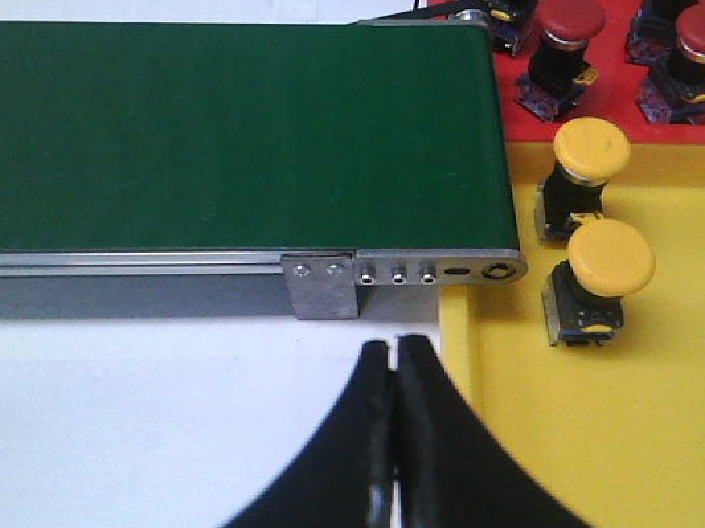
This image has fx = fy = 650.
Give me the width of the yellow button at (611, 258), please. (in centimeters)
3.6 centimeters.
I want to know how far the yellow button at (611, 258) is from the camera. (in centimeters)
28.7 centimeters.
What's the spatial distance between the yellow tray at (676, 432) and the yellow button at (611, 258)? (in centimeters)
10.3 centimeters.
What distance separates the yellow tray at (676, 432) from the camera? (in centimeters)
32.2 centimeters.
